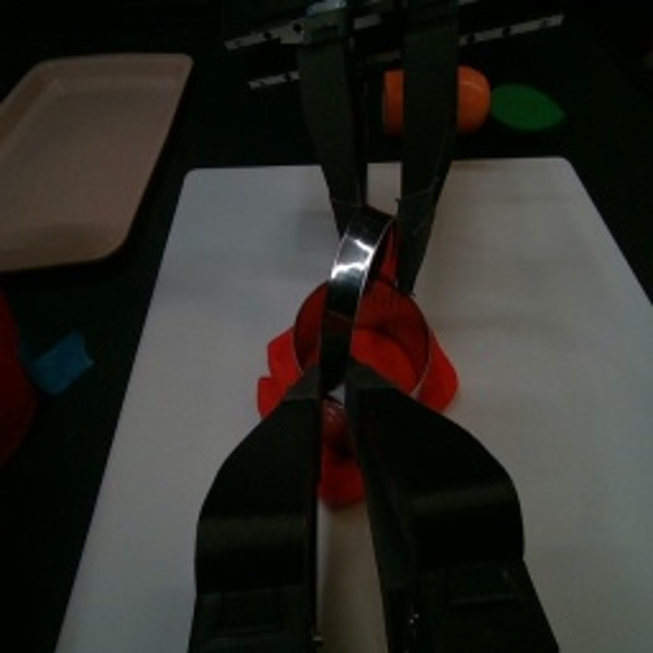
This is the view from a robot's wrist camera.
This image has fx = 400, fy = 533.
Question: How far is the surface at (340, 184) from me, looking through this camera? Answer in a sentence.
Answer: The surface at (340, 184) lies at roughly 176 millimetres from the camera.

Question: Let me know the depth of the surface at (345, 156). Answer in a sentence.
Answer: The distance from the camera to the surface at (345, 156) is 173 millimetres.

Question: the depth at the surface at (340, 457)? Tell me briefly.
Answer: The depth of the surface at (340, 457) is 160 millimetres.

Question: I need to know if the surface at (146, 335) is closer than 500 millimetres to the camera.
Answer: Yep

Question: Quick check: how far is the surface at (340, 184) from the surface at (345, 156)? Answer in a sentence.
Answer: The segment joining the surface at (340, 184) and the surface at (345, 156) has a length of 9 millimetres.

Question: Distance of the surface at (419, 243) from the lens? Answer in a sentence.
Answer: The photo places the surface at (419, 243) at a depth of 173 millimetres.

Question: does the camera sit more than 100 millimetres from the surface at (424, 95)
Answer: Yep

Question: How far into the scene is the surface at (610, 422), counting from the camera? Answer in a sentence.
Answer: Looking through the camera, the surface at (610, 422) is about 180 millimetres away.

